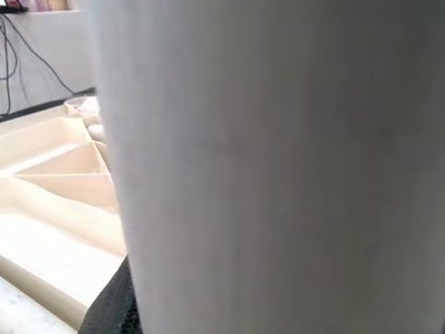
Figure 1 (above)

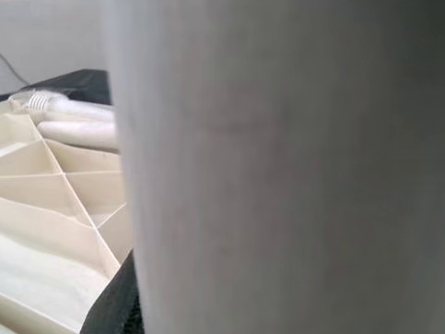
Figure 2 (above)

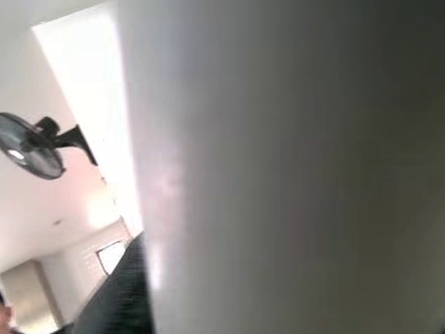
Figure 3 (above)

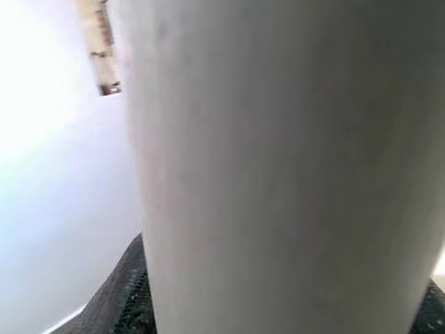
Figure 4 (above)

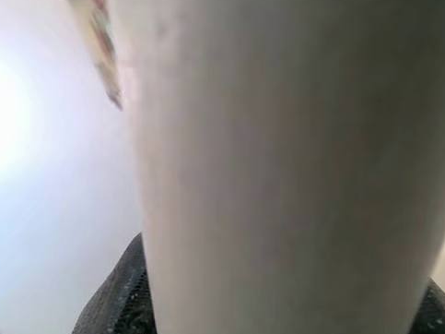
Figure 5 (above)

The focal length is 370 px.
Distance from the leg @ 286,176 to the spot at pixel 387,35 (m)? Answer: 0.02m.
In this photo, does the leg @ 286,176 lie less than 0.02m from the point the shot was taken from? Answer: No.
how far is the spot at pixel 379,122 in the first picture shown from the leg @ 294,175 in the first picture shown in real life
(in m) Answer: 0.01m.
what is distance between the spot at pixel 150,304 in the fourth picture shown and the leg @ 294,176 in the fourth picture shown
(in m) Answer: 0.03m.
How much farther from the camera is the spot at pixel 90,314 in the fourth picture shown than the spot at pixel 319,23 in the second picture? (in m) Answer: 0.02m.
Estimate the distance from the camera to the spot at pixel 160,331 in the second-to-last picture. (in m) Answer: 0.06m.
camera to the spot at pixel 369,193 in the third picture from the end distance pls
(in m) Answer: 0.05m.
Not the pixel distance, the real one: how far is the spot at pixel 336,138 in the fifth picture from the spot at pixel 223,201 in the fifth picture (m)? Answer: 0.02m.
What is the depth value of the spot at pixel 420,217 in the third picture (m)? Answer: 0.06m.
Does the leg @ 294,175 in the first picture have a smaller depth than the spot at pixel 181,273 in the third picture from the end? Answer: Yes.
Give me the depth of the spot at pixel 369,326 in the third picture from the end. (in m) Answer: 0.06m.
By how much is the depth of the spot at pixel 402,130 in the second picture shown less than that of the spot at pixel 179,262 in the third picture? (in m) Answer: 0.02m.
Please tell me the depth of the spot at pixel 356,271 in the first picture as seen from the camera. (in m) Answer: 0.05m.
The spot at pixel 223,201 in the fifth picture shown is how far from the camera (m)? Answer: 0.05m.
